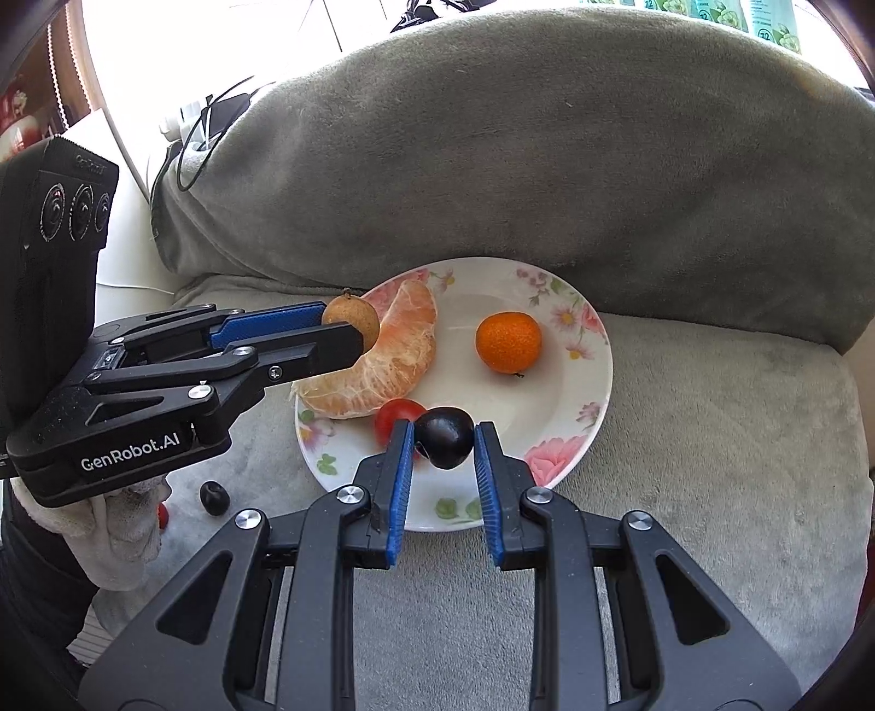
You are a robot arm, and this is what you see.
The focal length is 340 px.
From this photo, how wide is the small orange at pixel (508, 337)? No need to be exact. Answer: 36 millimeters.
Can you measure the floral white plate at pixel (548, 413) to the peeled citrus segment at pixel (399, 359)? No need to be exact. Answer: 86 millimeters.
From the camera's point of view, is the small dark fruit at pixel (442, 430) or the small orange at pixel (508, 337) farther away? Answer: The small orange.
Which lies at a shorter distance from the camera: the peeled citrus segment at pixel (399, 359) or the floral white plate? Answer: The floral white plate.
